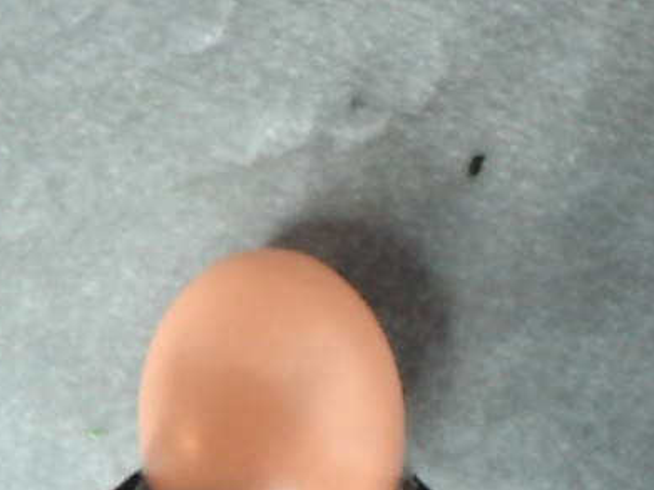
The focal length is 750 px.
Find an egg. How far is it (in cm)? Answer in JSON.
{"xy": [271, 392], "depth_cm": 10.8}
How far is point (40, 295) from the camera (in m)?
0.148
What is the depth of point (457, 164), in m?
0.134
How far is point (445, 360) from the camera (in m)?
0.139
